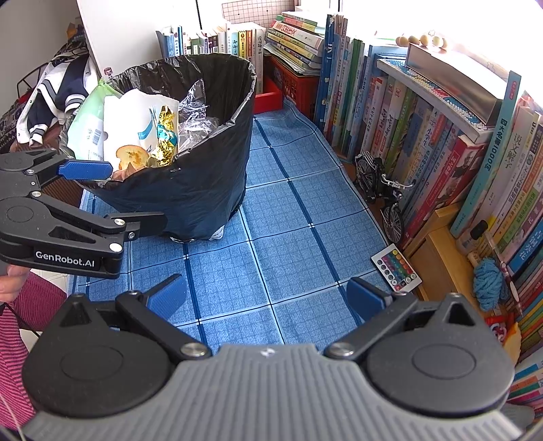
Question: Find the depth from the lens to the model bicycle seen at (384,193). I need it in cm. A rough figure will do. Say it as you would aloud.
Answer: forty centimetres

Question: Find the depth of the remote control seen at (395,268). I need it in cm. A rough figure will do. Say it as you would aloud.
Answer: thirty-six centimetres

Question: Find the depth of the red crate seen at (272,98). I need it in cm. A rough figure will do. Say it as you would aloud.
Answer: sixty centimetres

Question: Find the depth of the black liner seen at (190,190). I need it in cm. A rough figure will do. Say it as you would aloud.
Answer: twenty-four centimetres

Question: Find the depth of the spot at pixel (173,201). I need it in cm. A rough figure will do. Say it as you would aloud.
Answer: twenty-four centimetres

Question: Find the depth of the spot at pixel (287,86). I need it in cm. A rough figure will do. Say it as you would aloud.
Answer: fifty-six centimetres

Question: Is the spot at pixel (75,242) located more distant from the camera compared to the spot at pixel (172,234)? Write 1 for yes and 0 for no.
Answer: 0

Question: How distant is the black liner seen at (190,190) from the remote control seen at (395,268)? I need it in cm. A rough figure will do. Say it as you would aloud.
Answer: thirty-two centimetres

